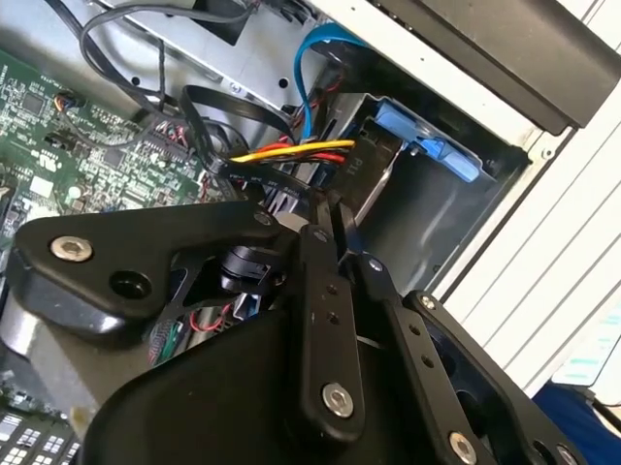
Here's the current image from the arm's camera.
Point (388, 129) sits 15.0 cm from the camera.
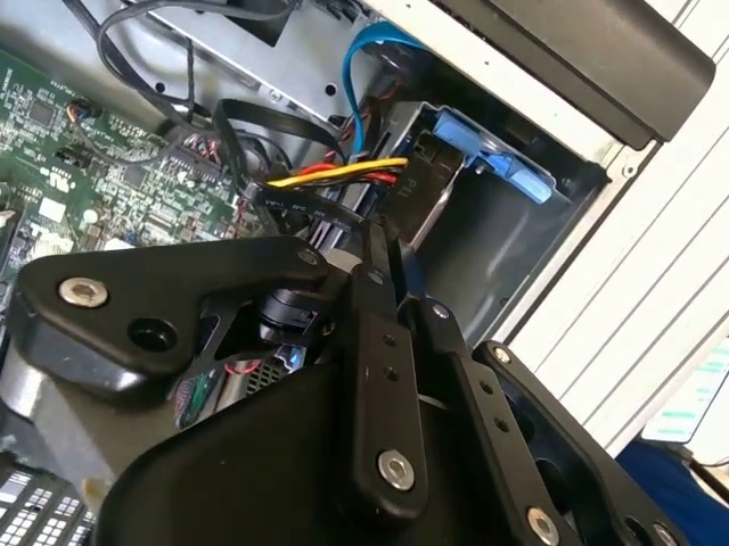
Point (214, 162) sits 27.8 cm from the camera.
